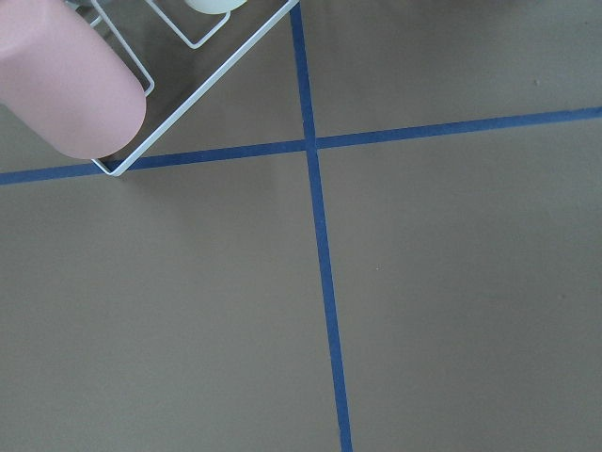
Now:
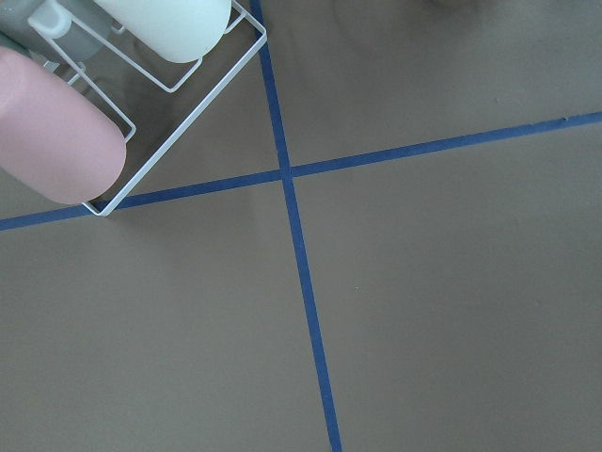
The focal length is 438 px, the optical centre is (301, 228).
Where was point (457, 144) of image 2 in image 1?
[492, 126]
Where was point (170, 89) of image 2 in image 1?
[194, 45]
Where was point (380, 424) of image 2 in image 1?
[390, 410]
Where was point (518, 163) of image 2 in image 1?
[553, 150]
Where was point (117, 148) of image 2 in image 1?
[136, 101]
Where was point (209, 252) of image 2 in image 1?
[224, 222]
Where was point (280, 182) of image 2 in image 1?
[304, 153]
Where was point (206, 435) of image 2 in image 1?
[210, 410]
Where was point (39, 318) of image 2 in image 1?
[42, 280]
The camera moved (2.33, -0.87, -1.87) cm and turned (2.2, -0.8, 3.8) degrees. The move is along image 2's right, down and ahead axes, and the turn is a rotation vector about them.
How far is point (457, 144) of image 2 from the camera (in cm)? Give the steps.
Match in image 1: (492, 126)
Lens distortion: small
Corrected for the turn = (492, 126) rotated by (-2.2, 0.8, -3.8) degrees = (491, 130)
Parallax in x = 491 - 457 = 34 px
Pixels from centre = 491 - 301 = 190 px
Depth = (focal length * move right - pixels from centre * move ahead) / parallax = (438 * 2.33 - 190 * (-1.87)) / 34 = (1020.54 - (-355.3)) / 34 = 1375.84 / 34 = 40.5 cm
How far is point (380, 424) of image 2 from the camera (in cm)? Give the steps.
Match in image 1: (390, 410)
Lens distortion: small
Corrected for the turn = (390, 410) rotated by (-2.2, 0.8, -3.8) degrees = (411, 424)
Parallax in x = 411 - 380 = 31 px
Pixels from centre = 411 - 301 = 110 px
Depth = (focal length * move right - pixels from centre * move ahead) / parallax = (438 * 2.33 - 110 * (-1.87)) / 31 = (1020.54 - (-205.7)) / 31 = 1226.24 / 31 = 39.6 cm
